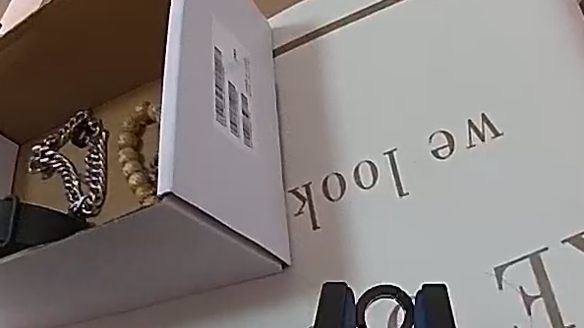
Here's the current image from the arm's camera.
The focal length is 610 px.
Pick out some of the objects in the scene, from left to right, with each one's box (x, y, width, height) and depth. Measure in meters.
1. silver chain bracelet: [28, 111, 80, 108]; 0.286 m
2. wooden bead bracelet: [119, 100, 40, 105]; 0.251 m

